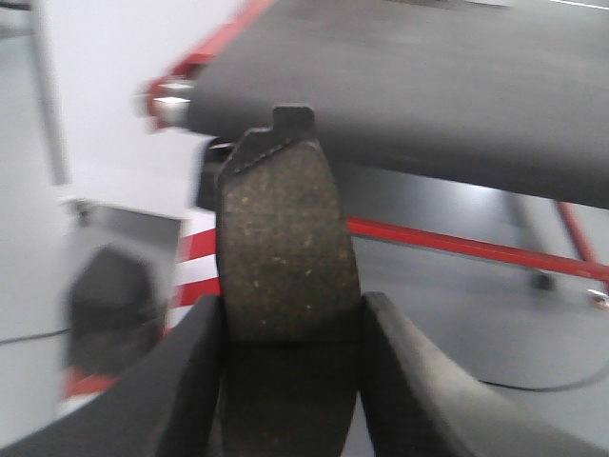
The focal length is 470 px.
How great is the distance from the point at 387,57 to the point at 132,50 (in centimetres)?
69.0

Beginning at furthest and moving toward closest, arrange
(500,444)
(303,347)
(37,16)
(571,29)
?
(571,29) > (37,16) > (303,347) > (500,444)

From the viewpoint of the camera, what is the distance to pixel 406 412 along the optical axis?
3.22 inches

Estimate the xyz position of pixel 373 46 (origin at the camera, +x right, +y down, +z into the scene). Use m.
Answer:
(0.182, -0.364, 1.065)

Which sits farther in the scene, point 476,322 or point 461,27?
point 476,322

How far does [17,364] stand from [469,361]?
3.969 ft

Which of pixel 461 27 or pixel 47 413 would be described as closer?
pixel 47 413

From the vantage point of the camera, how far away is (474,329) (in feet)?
4.712

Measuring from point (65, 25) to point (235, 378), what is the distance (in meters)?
1.394

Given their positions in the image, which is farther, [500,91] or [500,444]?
[500,91]

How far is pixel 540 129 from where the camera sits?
78.6cm

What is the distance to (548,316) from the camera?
150.5 cm

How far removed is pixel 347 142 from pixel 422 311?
889mm

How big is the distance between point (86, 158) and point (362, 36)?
0.917 m

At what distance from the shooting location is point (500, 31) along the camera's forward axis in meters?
1.269

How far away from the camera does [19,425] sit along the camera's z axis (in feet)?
3.543

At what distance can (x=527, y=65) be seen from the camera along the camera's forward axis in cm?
105.5

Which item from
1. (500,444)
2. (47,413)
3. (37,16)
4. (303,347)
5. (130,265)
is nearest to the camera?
(500,444)

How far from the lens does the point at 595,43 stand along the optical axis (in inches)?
49.78

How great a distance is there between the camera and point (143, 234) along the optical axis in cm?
160.4

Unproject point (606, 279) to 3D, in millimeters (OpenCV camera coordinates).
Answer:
(1025, 235, 1542)

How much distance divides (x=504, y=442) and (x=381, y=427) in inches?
1.54

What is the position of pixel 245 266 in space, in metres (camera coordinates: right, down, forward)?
(-0.011, 0.014, 0.113)
